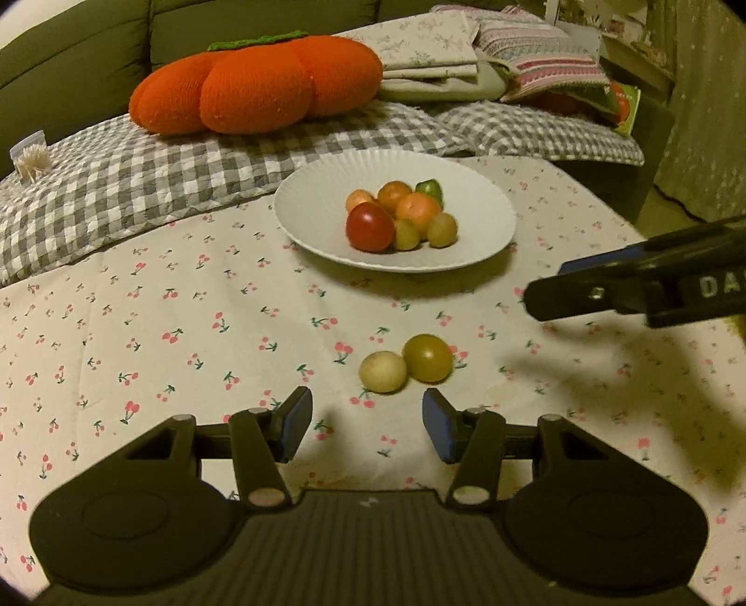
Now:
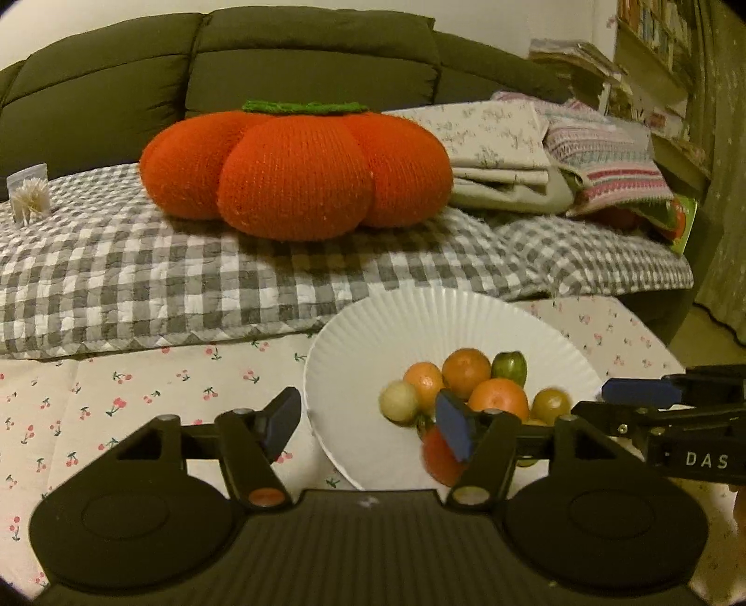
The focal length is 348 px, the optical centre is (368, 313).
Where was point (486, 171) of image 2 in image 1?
[421, 70]
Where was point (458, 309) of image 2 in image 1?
[388, 161]
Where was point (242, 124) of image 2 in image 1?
[210, 60]
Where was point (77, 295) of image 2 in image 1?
[98, 204]
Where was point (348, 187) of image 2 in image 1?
[293, 88]
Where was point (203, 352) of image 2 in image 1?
[201, 219]
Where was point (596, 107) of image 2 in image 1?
[538, 13]
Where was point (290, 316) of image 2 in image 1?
[262, 183]
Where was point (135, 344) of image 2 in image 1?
[149, 224]
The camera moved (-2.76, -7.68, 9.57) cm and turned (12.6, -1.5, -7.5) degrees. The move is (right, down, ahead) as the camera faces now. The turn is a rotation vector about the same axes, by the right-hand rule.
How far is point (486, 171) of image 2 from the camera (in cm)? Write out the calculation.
In image 1: (421, 70)
Lens distortion: too large to triangulate
Estimated depth ≈ 48.6 cm
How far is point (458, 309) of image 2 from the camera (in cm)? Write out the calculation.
In image 1: (388, 161)
Lens distortion: too large to triangulate
Estimated depth ≈ 28.6 cm
